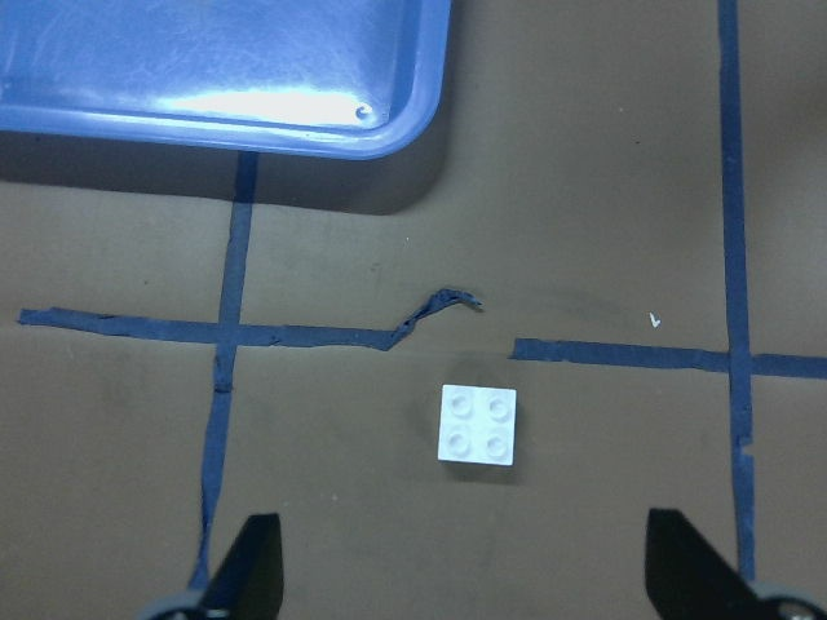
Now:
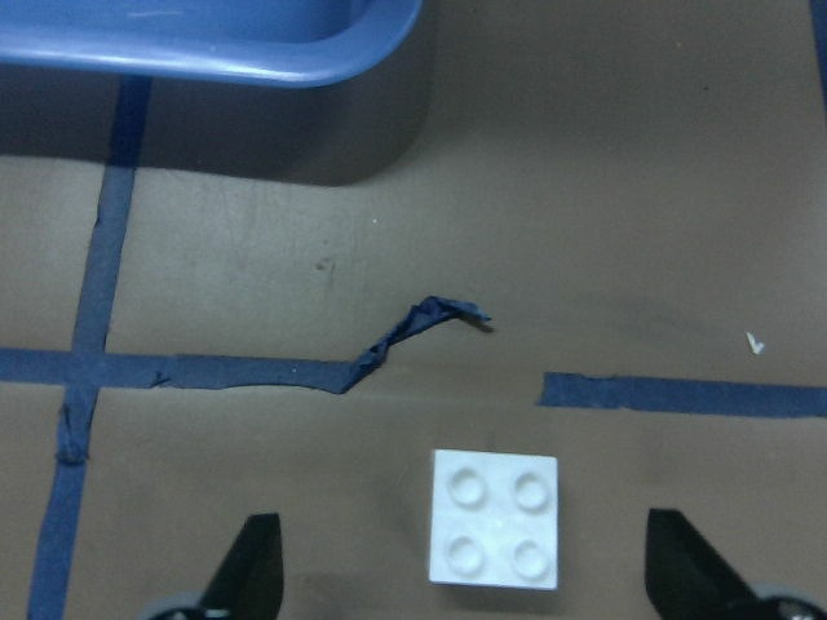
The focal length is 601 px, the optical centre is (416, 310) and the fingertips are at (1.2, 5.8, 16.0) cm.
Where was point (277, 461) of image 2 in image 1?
[347, 392]
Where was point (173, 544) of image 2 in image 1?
[286, 440]
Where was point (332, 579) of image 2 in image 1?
[380, 461]
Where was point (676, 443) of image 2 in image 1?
[597, 383]
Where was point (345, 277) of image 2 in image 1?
[388, 276]
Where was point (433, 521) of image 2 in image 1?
[441, 425]
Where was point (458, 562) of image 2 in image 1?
[454, 448]
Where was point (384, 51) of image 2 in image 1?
[415, 135]
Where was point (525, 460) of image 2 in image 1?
[496, 391]
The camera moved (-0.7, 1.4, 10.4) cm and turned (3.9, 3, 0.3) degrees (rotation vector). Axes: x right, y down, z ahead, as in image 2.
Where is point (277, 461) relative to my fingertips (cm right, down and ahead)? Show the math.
Match in image 1: (347, 392)
Lens distortion: small
Corrected for the turn = (347, 392) rotated by (-3.9, -3, -0.3) degrees = (314, 435)
Disparity in x = 314 − 277 = 37 px
Pixels from centre = 314 − 416 = -102 px
Depth = (focal length × move right − pixels from centre × move ahead) ÷ disparity = (601 × (-0.7) − (-102) × 10.4) ÷ 37 = (-420.7 − (-1060.8)) ÷ 37 = 640.1 ÷ 37 = 17.3 cm
Right of the camera = (x − centre x) × depth ÷ focal length = (277 − 416) × 17.3 ÷ 601 = -4.0 cm
Down from the camera = (y − centre y) × depth ÷ focal length = (461 − 310) × 17.3 ÷ 601 = 4.3 cm
Offset = (right, down, depth) − fingertips = (-4.0, 4.3, 17.3) − (1.2, 5.8, 16.0) = (-5.2, -1.5, 1.3) cm
Would the fingertips close on that exact spot? no
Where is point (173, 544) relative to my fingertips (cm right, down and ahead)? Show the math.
Match in image 1: (286, 440)
Lens distortion: small
Corrected for the turn = (286, 440) rotated by (-3.9, -3, -0.3) degrees = (251, 486)
Disparity in x = 251 − 173 = 78 px
Pixels from centre = 251 − 416 = -165 px
Depth = (focal length × move right − pixels from centre × move ahead) ÷ disparity = (601 × (-0.7) − (-165) × 10.4) ÷ 78 = (-420.7 − (-1716)) ÷ 78 = 1295.3 ÷ 78 = 16.6 cm
Right of the camera = (x − centre x) × depth ÷ focal length = (173 − 416) × 16.6 ÷ 601 = -6.7 cm
Down from the camera = (y − centre y) × depth ÷ focal length = (544 − 310) × 16.6 ÷ 601 = 6.5 cm
Offset = (right, down, depth) − fingertips = (-6.7, 6.5, 16.6) − (1.2, 5.8, 16.0) = (-7.9, 0.7, 0.6) cm
Would the fingertips close on that exact spot? no
